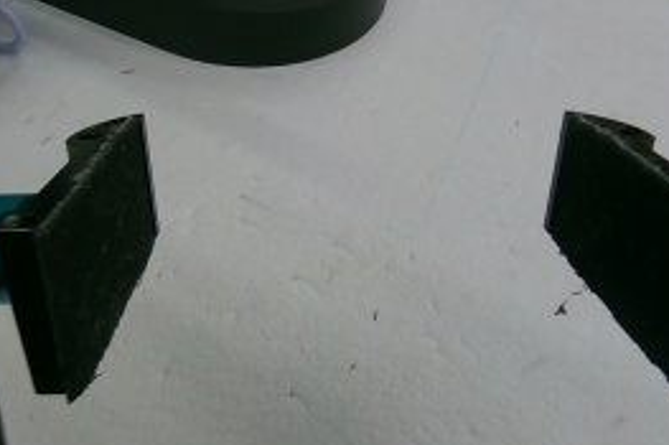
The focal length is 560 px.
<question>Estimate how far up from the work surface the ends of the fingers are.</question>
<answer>7.6 centimetres</answer>
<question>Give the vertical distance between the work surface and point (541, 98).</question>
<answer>0.0 centimetres</answer>
